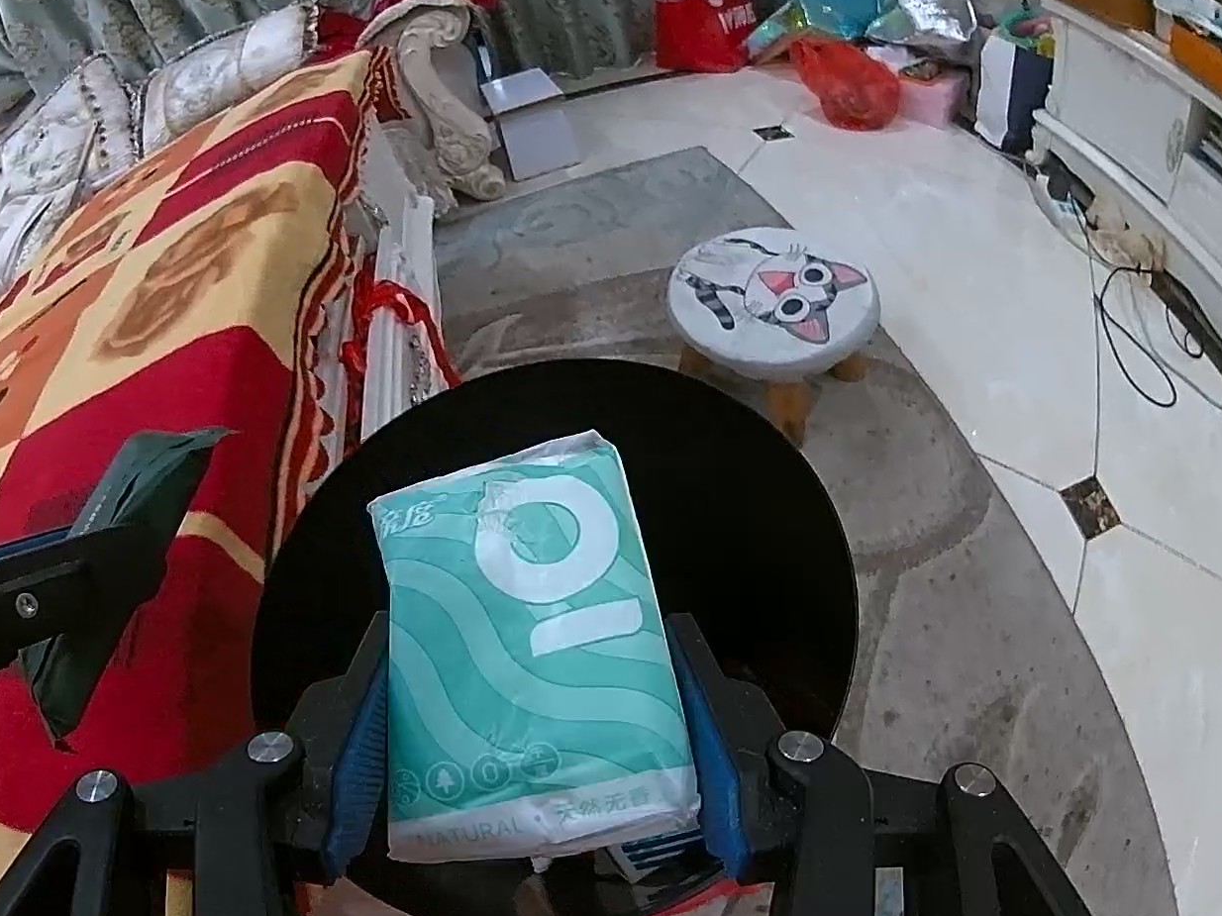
The teal tissue pack measures 47 millimeters across.
The actual distance between the cat-print stool @ column 773, row 305 and the teal tissue pack @ column 537, row 734 is close to 682 millimeters.
The distance between the lens and the teal tissue pack is 88 millimeters.
Seen from the camera, the cat-print stool lies at a depth of 656 millimeters.
